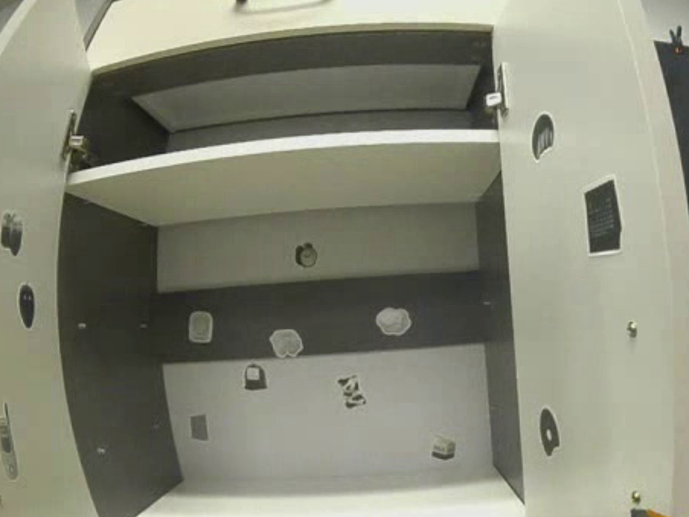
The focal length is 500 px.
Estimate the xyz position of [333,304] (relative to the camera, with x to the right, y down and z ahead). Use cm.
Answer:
(-1.8, 7.5, 71.6)

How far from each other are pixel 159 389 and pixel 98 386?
160mm

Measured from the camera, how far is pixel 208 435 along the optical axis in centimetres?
69.1

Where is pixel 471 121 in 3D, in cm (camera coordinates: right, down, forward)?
(17.8, -23.9, 69.6)

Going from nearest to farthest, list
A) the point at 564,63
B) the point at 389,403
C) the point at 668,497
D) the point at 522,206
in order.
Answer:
1. the point at 668,497
2. the point at 564,63
3. the point at 522,206
4. the point at 389,403

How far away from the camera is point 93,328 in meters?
0.545

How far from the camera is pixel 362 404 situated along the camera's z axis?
689 mm

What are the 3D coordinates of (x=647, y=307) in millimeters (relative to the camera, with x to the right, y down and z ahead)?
(135, 22, 188)

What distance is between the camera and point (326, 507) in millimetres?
559

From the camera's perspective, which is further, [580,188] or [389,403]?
[389,403]

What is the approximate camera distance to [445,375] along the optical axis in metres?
0.686

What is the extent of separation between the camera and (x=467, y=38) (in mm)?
474

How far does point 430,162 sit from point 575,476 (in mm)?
368

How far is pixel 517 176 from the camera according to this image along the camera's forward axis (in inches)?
15.26

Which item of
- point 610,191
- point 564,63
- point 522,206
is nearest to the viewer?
point 610,191

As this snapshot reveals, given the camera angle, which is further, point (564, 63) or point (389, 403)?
point (389, 403)

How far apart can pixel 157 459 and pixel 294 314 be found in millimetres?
320

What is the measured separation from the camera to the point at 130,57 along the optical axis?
49.3cm

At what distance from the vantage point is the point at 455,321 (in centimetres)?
69.8

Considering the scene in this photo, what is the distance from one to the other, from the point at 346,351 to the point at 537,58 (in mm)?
520

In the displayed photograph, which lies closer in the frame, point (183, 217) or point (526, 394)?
point (526, 394)

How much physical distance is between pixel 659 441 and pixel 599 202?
0.478ft

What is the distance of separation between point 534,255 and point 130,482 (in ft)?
1.884
